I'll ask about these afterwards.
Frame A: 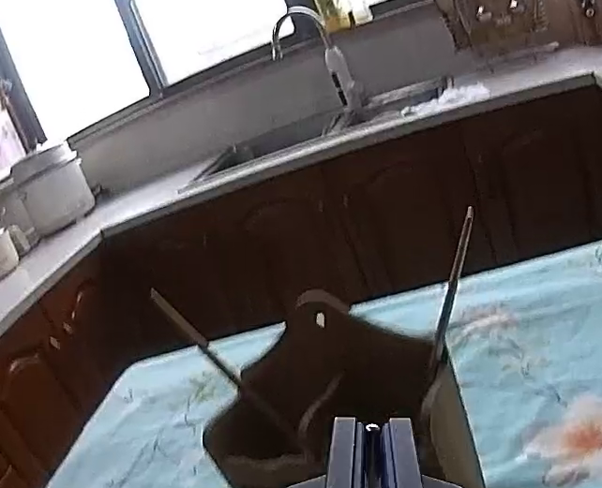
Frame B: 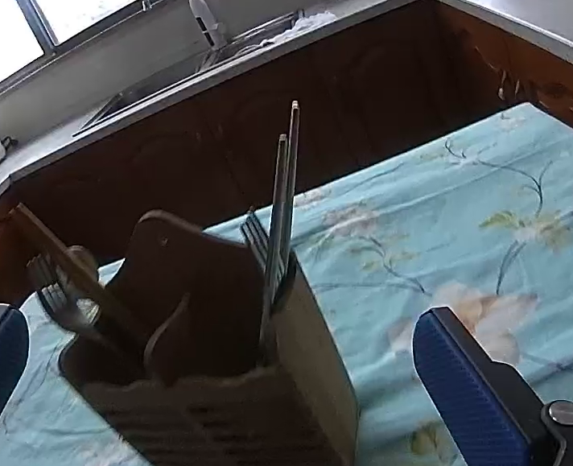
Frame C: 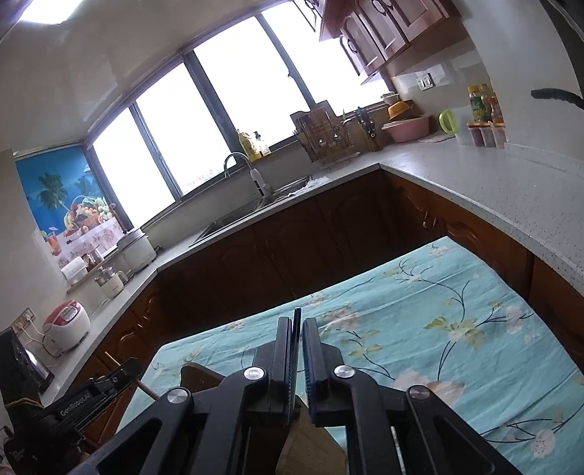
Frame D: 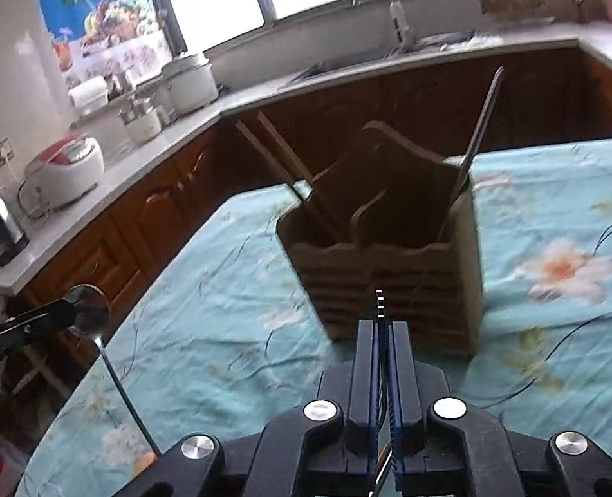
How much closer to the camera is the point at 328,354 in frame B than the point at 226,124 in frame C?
143 cm.
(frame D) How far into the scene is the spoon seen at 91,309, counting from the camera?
23 cm.
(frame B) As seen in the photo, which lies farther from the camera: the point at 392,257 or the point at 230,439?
The point at 392,257.
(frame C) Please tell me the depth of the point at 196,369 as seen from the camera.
16 cm.
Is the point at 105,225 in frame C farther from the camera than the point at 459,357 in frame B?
Yes.
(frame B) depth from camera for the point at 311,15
137 cm.
